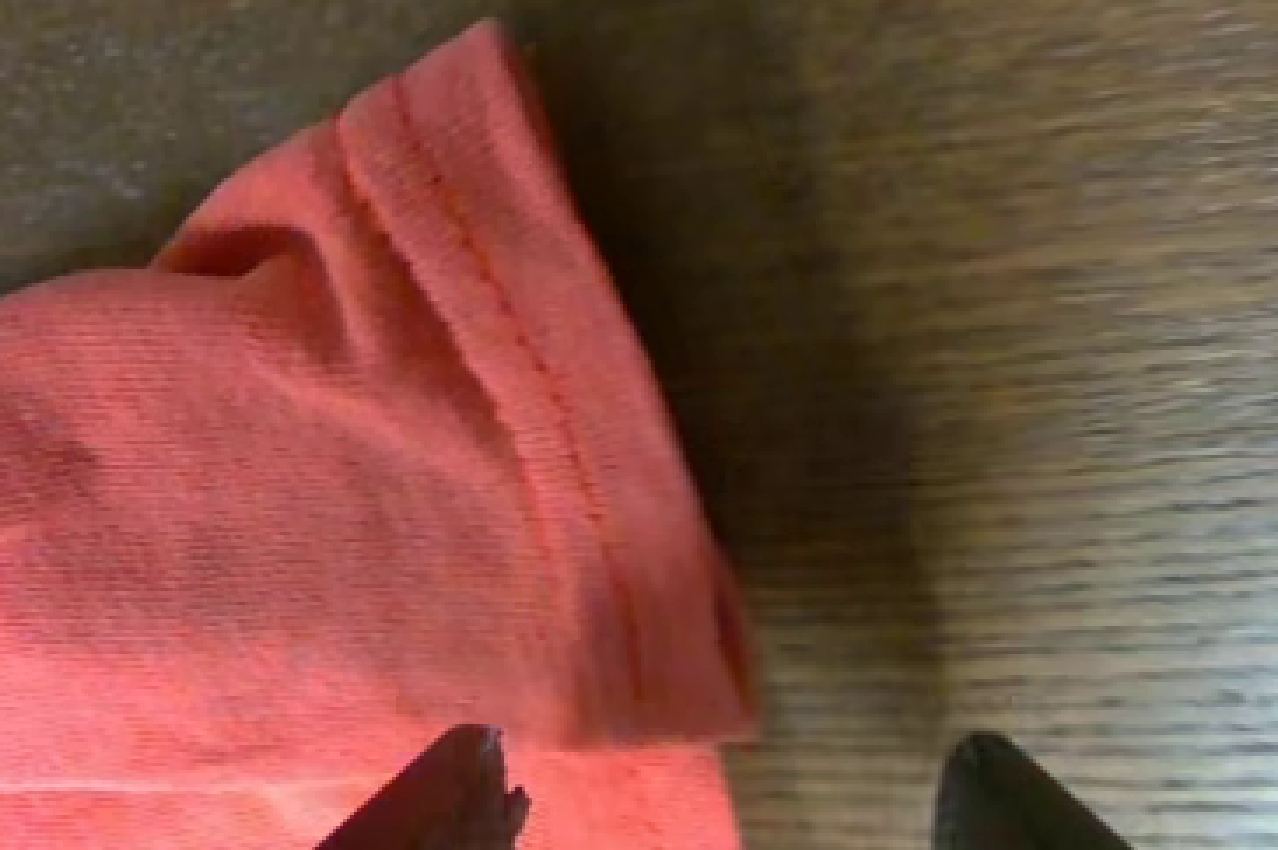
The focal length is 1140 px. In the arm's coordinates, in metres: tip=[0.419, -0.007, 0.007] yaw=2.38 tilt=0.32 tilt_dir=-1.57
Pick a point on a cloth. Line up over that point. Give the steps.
Cloth: pixel (246, 515)
Where the gripper would land: (741, 736)
Error right in the image ≈ -0.049 m
Error up in the image ≈ 0.018 m
Image right, in the arm's axes = (cos(yaw), sin(yaw)) = (cos(2.38), sin(2.38)) = (-0.724, 0.690)
Image up, in the arm's axes = (-sin(yaw), cos(yaw)) = (-0.690, -0.724)
Move = error right × image right + error up × image up = -0.049 × (-0.724, 0.690) + 0.018 × (-0.690, -0.724) = (0.023, -0.047) m
Target = tip + move = (0.419, -0.007) + (0.023, -0.047) = (0.442, -0.054) m
Length of the move = √(0.023² + (-0.047)²) = 0.052 m
Lined up to begin with (within 0.02 m)? 0.052 ≥ 0.02, so no
